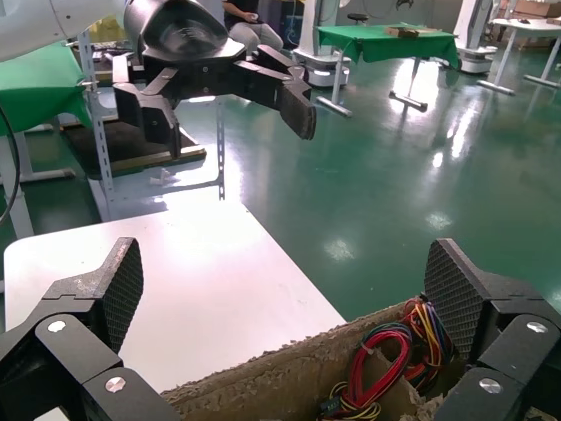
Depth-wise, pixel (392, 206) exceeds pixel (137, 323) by 6.3 ft.
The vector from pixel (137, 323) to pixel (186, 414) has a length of 1.5 ft.
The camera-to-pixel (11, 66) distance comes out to 4.7 ft.
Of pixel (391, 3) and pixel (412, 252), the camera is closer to pixel (412, 252).
